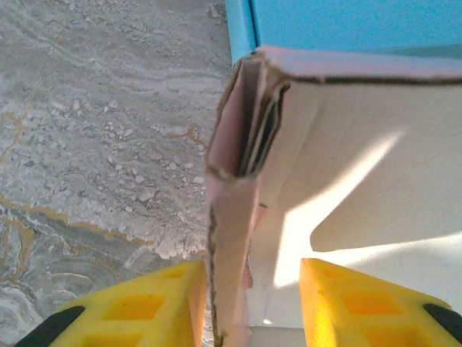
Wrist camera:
Input: Are my finger tips less than 2 inches off from the paper box at (299, 12)?
Output: no
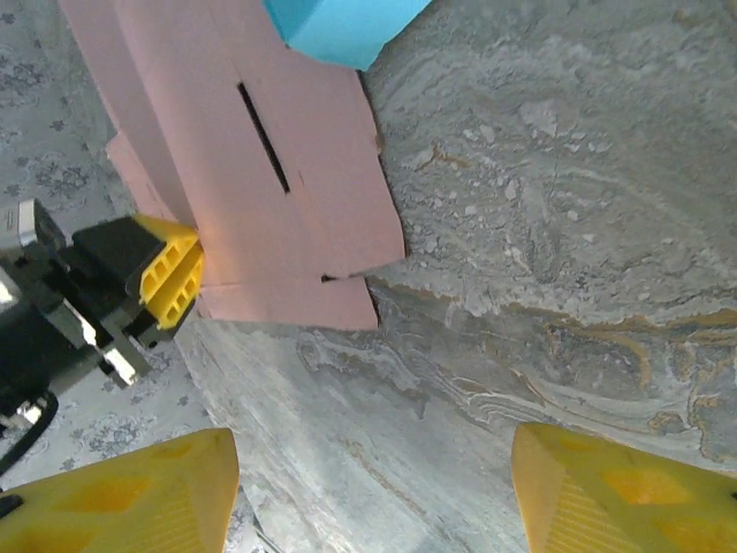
Input: Are my finger tips less than 20 inches off from the pink sheet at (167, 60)?
Output: yes
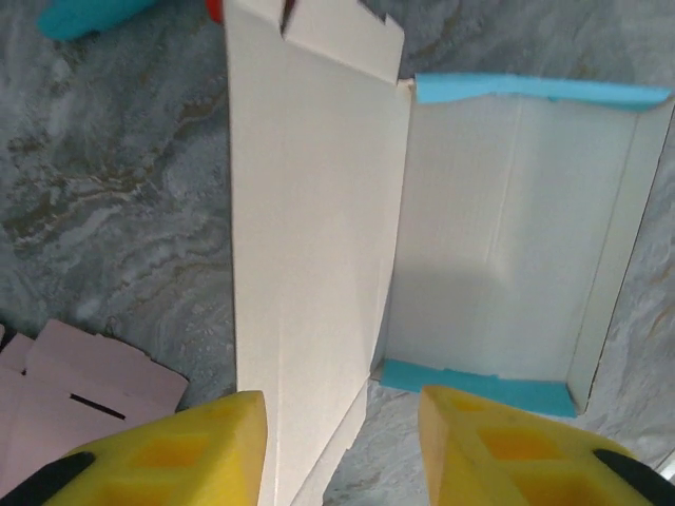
Input: Are my finger tips less than 20 inches off from the box at (437, 226)?
Output: yes
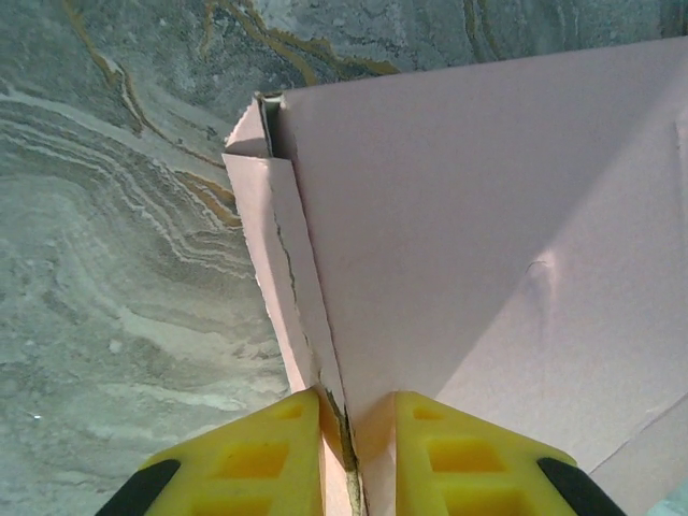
Input: Are my finger tips less than 0.8 inches off from the paper box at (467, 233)?
Output: no
